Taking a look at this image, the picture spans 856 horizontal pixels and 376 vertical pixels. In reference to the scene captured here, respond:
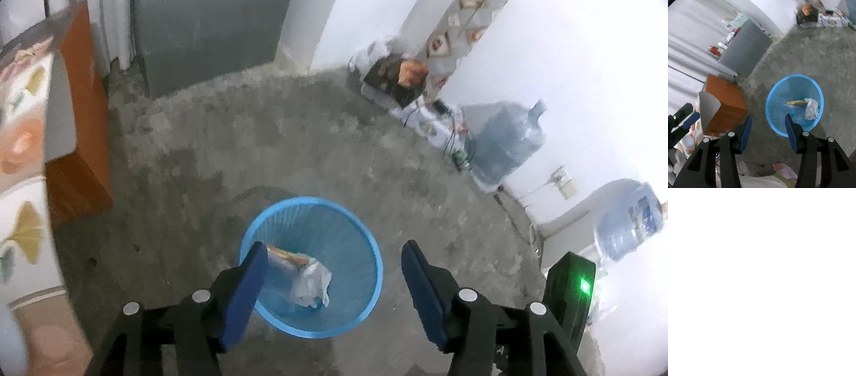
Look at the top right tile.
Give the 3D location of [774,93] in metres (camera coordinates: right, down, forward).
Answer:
(0.055, -0.002, 0.408)

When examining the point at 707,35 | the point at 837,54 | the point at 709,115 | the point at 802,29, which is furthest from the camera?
the point at 707,35

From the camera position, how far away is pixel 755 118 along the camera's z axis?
724mm

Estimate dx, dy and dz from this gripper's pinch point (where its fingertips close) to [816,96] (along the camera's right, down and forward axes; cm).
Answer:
(21.9, -3.0, 20.0)

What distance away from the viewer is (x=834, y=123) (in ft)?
1.06

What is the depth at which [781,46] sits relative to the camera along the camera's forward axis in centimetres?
81.1

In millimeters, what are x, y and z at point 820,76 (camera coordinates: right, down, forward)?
(354, -110, 455)

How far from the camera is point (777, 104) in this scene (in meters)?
0.43

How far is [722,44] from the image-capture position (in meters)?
0.73

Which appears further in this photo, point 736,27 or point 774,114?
point 736,27

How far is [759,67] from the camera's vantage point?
943 mm

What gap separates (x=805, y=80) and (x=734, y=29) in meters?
0.93

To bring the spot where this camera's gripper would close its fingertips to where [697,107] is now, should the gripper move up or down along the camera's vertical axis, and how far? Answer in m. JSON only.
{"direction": "down", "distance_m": 0.030}

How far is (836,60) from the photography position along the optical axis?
390 mm

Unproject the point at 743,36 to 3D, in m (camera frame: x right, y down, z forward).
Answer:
(-0.199, -0.582, 0.754)

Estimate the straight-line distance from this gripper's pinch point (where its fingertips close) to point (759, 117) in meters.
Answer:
0.59

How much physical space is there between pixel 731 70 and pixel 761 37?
0.57 metres

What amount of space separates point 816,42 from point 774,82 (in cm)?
49.0

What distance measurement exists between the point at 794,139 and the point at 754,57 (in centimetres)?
98.1

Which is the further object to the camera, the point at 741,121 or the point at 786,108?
the point at 741,121

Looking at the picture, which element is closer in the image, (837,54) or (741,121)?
(837,54)

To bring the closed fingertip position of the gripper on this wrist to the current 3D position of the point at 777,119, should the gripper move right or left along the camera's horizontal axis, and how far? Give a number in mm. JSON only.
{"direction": "right", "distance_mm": 62}

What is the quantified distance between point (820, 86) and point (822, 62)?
17.9cm

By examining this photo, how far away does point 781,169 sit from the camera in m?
0.38

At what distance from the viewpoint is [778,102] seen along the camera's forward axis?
43.2cm

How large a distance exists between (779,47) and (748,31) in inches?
14.86

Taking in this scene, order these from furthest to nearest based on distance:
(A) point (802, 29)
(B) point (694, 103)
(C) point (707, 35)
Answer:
(B) point (694, 103) → (C) point (707, 35) → (A) point (802, 29)
